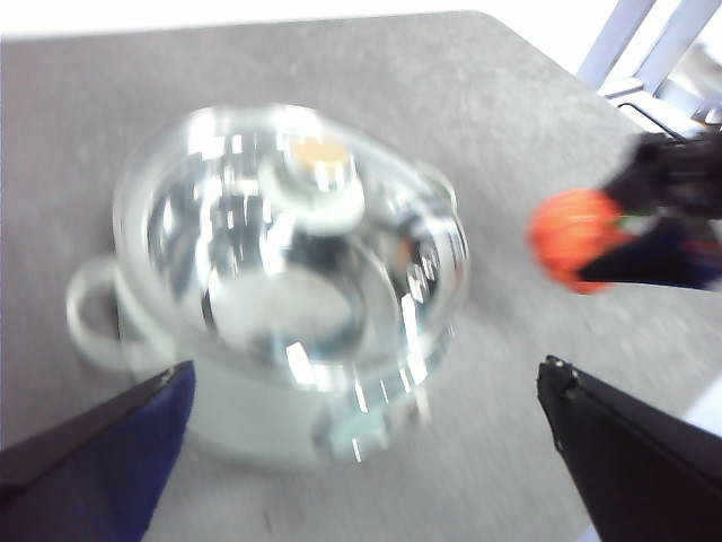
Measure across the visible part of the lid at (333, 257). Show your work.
Actual size ≈ 24.0 cm
Edges: (116, 193), (459, 294)
Size in pixels = √((459 − 116)² + (294 − 193)²) = 358 px
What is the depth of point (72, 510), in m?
0.08
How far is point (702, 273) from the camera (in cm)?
30.2
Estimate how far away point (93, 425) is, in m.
0.10
